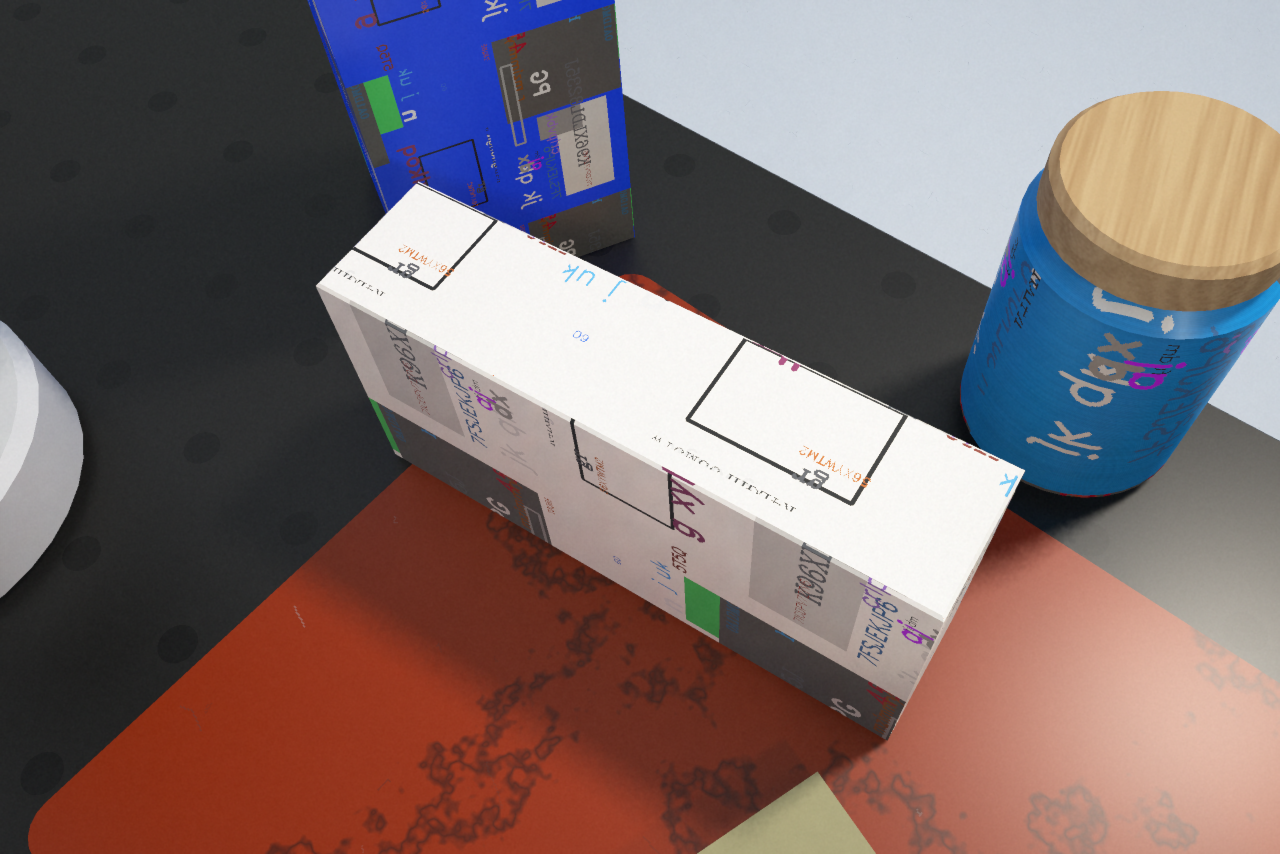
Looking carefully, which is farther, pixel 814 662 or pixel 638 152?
pixel 638 152

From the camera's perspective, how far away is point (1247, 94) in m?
1.356

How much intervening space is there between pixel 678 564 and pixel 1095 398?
0.112m

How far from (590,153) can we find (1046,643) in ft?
0.638

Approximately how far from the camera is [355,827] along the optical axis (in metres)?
0.285

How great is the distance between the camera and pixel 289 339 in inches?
14.55

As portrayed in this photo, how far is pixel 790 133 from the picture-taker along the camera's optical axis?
136.3 centimetres

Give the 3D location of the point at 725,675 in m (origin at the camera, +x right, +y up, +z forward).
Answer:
(0.023, -0.067, 0.301)

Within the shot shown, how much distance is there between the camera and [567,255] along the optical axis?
27.3 cm

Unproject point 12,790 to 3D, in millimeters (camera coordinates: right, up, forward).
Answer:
(-166, -96, 295)

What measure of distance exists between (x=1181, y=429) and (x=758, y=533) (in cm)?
13.3

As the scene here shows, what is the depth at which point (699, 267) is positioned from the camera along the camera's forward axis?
376 millimetres

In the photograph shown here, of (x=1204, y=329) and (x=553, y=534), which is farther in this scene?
(x=553, y=534)

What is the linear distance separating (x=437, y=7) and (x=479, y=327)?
0.086 m

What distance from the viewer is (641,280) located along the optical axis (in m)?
0.374

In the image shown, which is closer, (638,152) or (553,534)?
(553,534)

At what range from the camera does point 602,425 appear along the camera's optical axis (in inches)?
9.72

